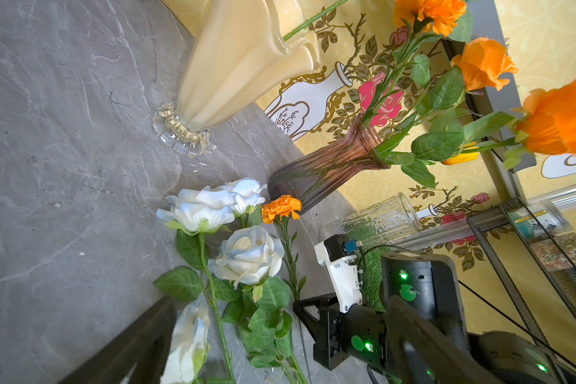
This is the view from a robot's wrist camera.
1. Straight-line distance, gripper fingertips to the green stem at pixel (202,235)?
The fingertips are 204 mm from the green stem at pixel (202,235).
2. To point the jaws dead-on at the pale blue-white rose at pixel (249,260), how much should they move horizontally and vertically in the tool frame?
In the tool frame, pointing the fingers straight at the pale blue-white rose at pixel (249,260) calls for a shift of 31 mm to the left and 85 mm down.
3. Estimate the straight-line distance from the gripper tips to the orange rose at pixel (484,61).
I'd put it at 400 mm.
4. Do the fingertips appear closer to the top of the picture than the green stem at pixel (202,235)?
No.
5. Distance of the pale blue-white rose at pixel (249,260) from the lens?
234 mm or so.
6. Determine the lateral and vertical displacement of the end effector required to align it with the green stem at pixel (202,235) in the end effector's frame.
The alignment correction needed for the green stem at pixel (202,235) in gripper coordinates is 96 mm to the left and 88 mm down.
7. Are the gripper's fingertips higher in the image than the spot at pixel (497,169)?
No.
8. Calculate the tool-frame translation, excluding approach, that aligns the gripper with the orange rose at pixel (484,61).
In the end effector's frame, pointing the fingers straight at the orange rose at pixel (484,61) calls for a shift of 280 mm to the right and 98 mm up.
